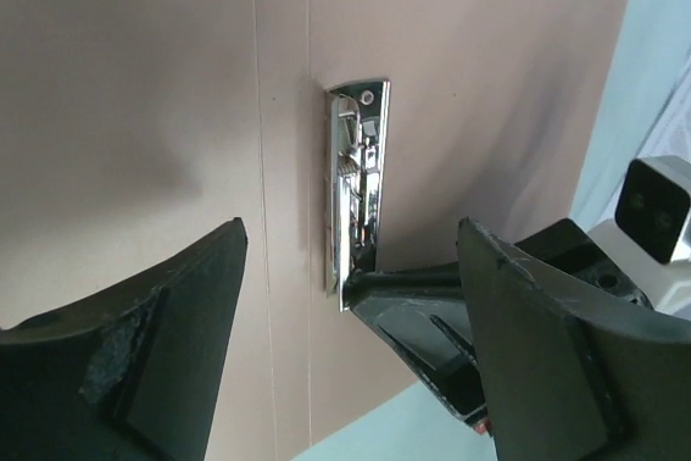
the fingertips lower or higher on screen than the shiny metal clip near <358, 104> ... Lower.
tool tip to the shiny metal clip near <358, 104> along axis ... 0.06 metres.
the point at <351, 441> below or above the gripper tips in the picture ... Below.
